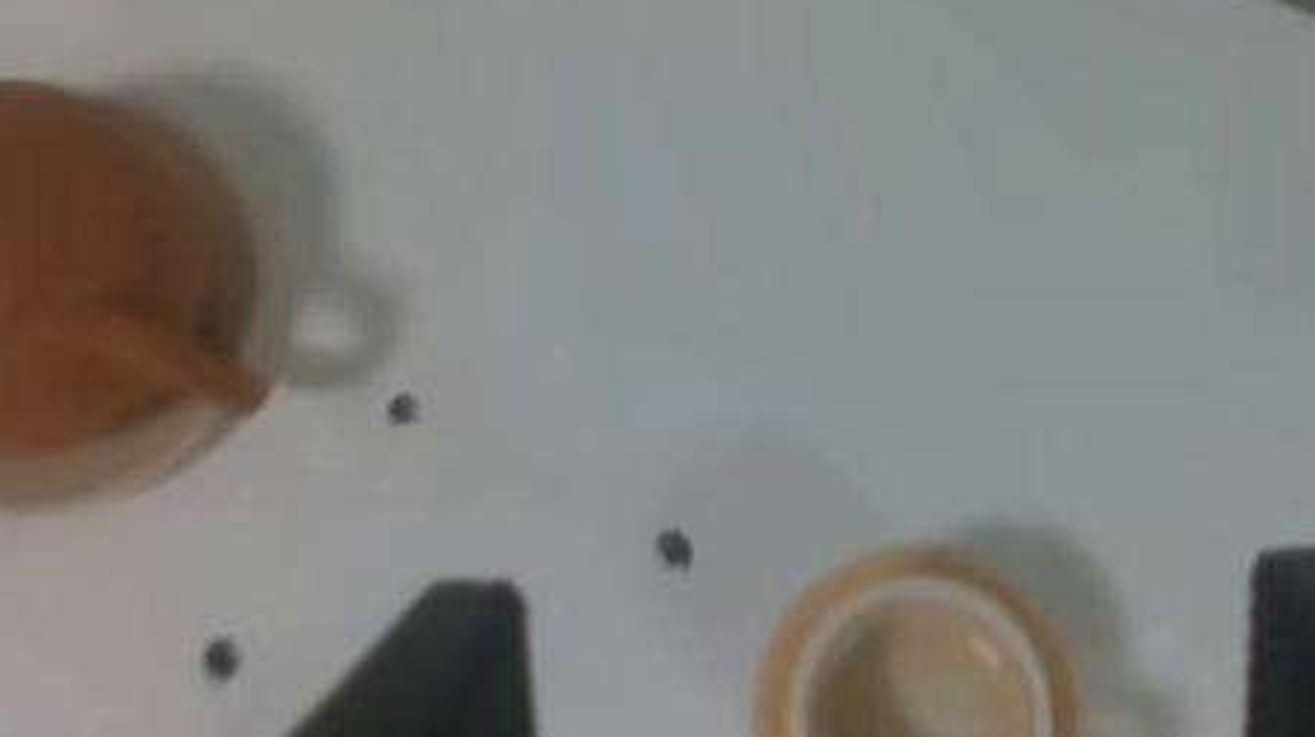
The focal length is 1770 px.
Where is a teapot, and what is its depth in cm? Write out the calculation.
Position in the image: (36, 284)
Edge pixels: (69, 94), (69, 447)
Span in the image = 447 - 94 = 353 px
Real span ≈ 8.4 cm
Distance = focal length × real span / span in the image = 1770 × 8.4 / 353 = 42.1 cm
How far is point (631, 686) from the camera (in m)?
0.433
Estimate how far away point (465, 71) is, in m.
0.488
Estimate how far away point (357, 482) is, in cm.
45.3
